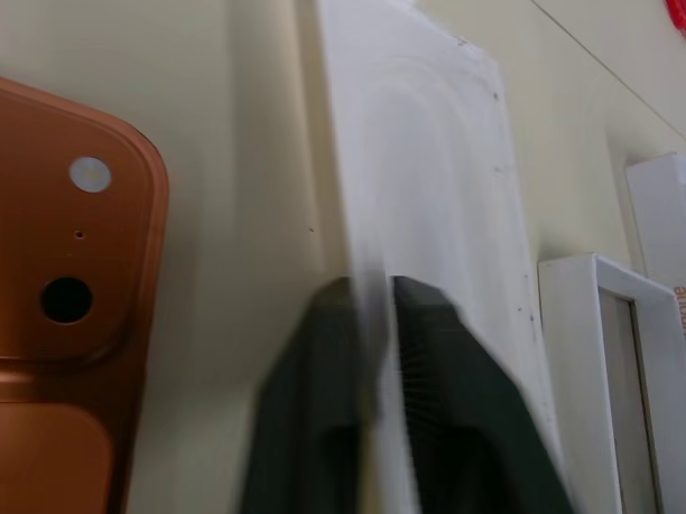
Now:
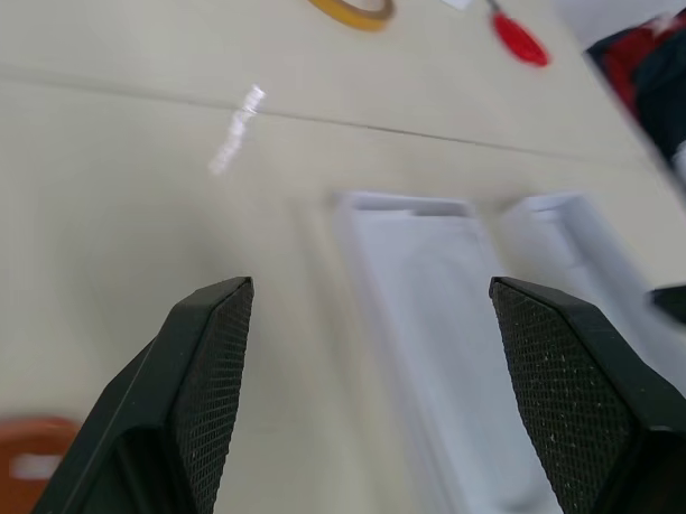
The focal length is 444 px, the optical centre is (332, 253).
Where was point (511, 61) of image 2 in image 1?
[665, 18]
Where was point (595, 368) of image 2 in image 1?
on the gripper
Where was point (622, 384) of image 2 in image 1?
on the gripper
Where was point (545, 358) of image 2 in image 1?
on the gripper
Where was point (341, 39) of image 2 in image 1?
out of view
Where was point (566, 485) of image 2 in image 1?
on the gripper
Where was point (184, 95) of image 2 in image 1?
out of view
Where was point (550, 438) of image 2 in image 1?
on the gripper
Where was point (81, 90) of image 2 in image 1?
out of view
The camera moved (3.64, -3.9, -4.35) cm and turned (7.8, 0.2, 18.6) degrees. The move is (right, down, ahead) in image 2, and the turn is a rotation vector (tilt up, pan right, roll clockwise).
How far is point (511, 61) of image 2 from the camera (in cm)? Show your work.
In image 1: (665, 18)
Lens distortion: small
Without the rotation = (665, 18) rotated by (-7.8, -0.2, -18.6) degrees = (563, 6)
Parallax in y = 6 - 61 = -55 px
Pixels from centre = 6 - 253 = -247 px
Depth = (focal length · move down - pixels from centre · move ahead) / parallax = (444 · (-3.9) - (-247) · (-4.35)) / (-55) = (-1731.6 - 1074.45) / (-55) = -2806.05 / (-55) = 51.0 cm
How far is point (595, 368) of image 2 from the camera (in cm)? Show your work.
In image 1: it moves with the camera, so can't triangulate
Depth ≈ 6.4 cm
